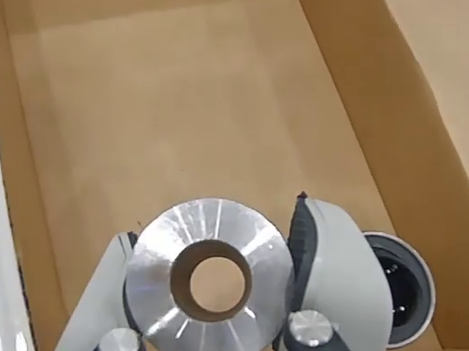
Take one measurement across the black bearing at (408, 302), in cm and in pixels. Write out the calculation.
Real size ≈ 4.5 cm
Opposite edges: (394, 236), (416, 338)
Size in pixels = √((416 - 394)² + (338 - 236)²) = 104 px
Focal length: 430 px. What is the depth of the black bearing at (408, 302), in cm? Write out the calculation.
Depth = focal length × real size / size in pixels = 430 × 4.5 / 104 = 18.6 cm
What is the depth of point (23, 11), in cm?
27.8
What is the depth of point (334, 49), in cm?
28.8
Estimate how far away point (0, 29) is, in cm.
25.2
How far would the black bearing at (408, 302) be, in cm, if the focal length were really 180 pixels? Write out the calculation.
Depth = focal length × real size / size in pixels = 180 × 4.5 / 104 = 7.8 cm
